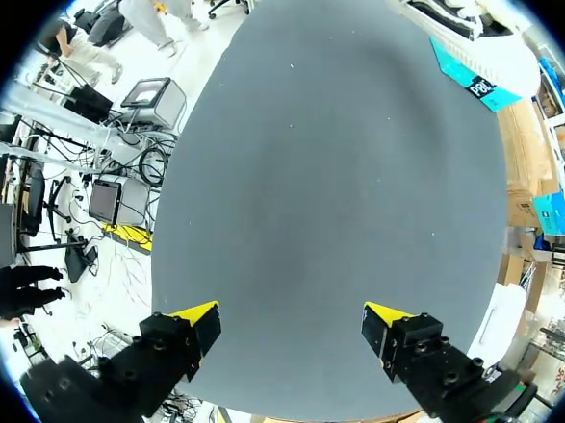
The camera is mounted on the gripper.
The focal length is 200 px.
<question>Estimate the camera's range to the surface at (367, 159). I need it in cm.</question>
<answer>27</answer>
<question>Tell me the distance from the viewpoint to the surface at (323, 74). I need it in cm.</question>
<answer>27</answer>
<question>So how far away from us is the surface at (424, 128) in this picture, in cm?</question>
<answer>27</answer>
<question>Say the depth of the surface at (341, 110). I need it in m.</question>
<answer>0.27</answer>
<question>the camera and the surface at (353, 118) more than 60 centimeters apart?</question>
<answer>no</answer>
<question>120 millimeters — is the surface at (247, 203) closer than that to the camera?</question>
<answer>no</answer>
